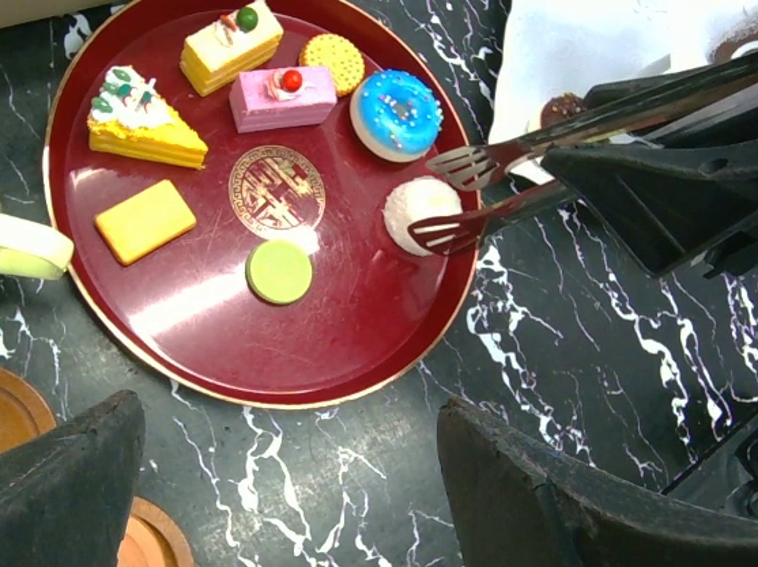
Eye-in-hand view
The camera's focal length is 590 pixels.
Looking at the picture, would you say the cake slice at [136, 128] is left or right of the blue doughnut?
Left.
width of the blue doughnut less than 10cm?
Yep.
